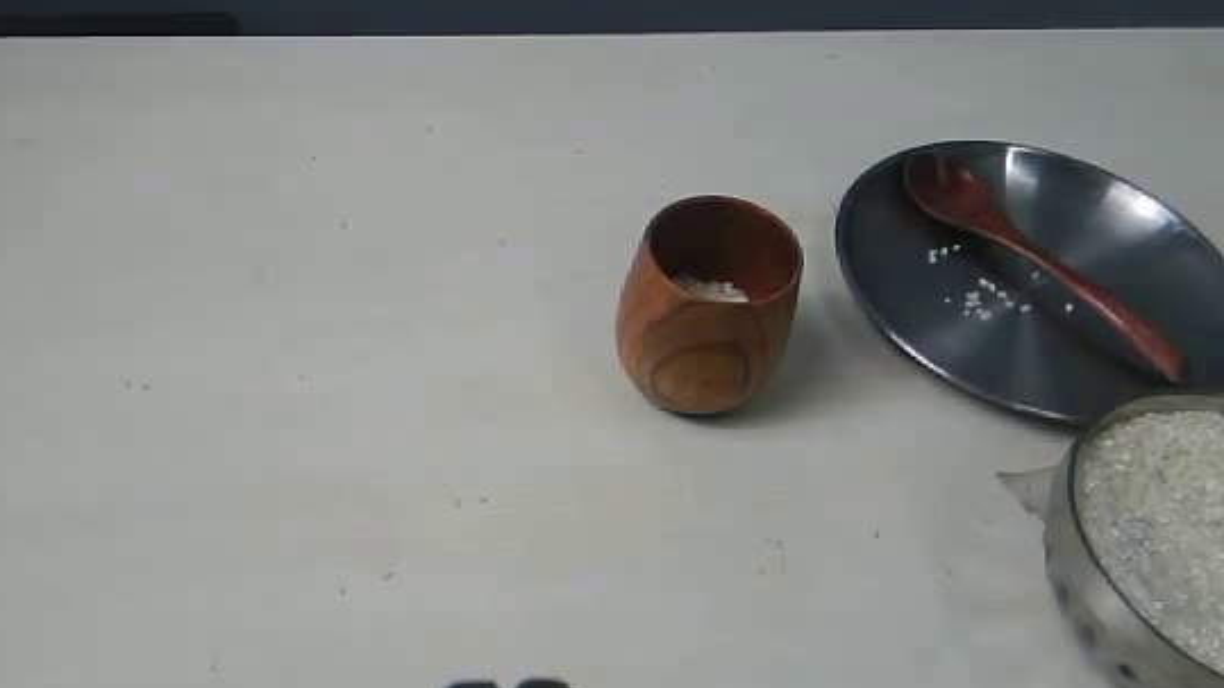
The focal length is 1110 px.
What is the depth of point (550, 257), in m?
0.56
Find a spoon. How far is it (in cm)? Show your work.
Location: (943, 185)
Edge pixels: (907, 160), (1186, 369)
Size in the image = sqrt((1186 - 907)**2 + (369 - 160)**2) = 349 px
Physical size ~ 17.2 cm
Depth = focal length * physical size / size in the image = 1110 * 17.2 / 349 = 54.7 cm
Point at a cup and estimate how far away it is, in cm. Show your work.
Location: (702, 348)
Edge pixels: (683, 414), (731, 199)
Size in the image = sqrt((731 - 683)**2 + (414 - 199)**2) = 220 px
Physical size ~ 9.4 cm
Depth = focal length * physical size / size in the image = 1110 * 9.4 / 220 = 47.4 cm
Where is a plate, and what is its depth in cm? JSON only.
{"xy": [948, 294], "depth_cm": 56.2}
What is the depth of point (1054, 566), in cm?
42.9
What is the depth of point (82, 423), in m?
0.48
